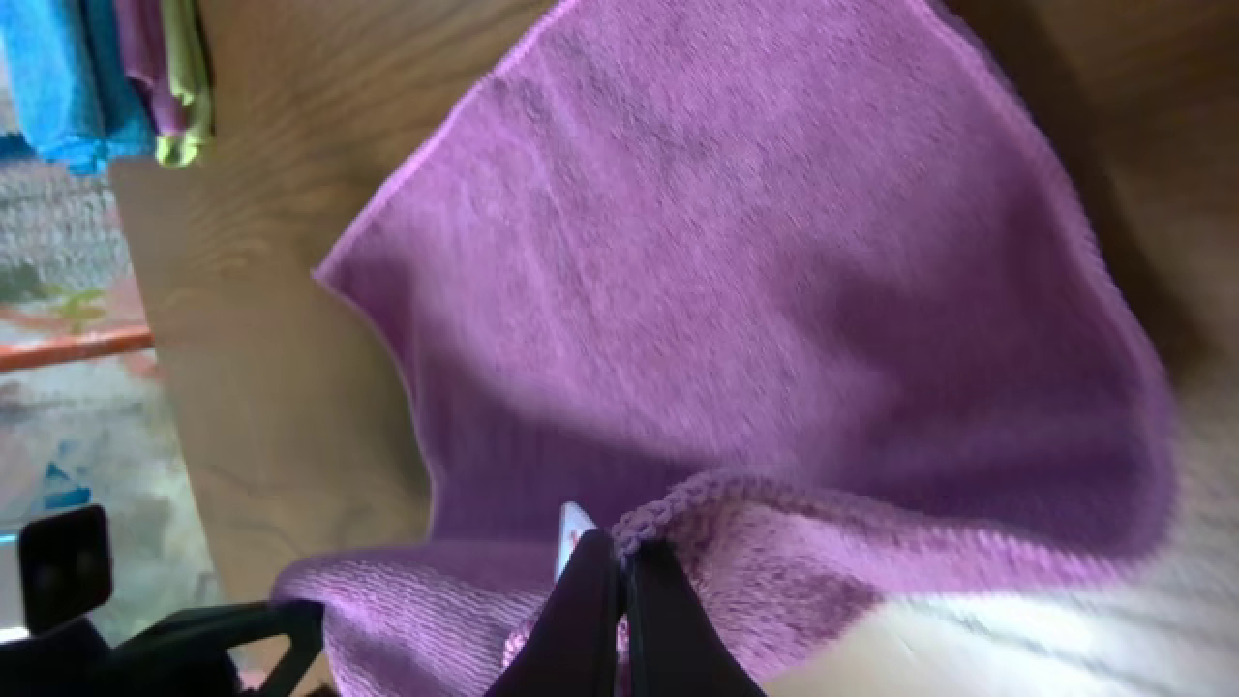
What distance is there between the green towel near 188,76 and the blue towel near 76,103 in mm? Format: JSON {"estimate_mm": 66}
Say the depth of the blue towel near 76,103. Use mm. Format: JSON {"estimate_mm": 395}
